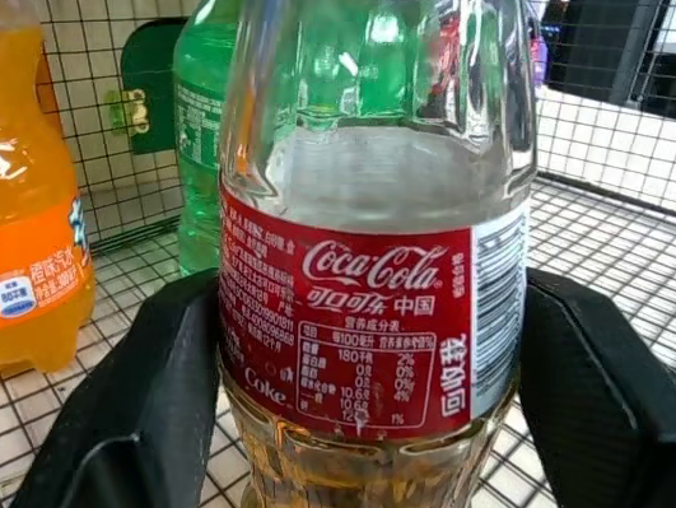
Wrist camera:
red-and-white label position in the image:
(349,322)
point (287,390) depth from viewpoint:
7.3 centimeters.
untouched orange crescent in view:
No.
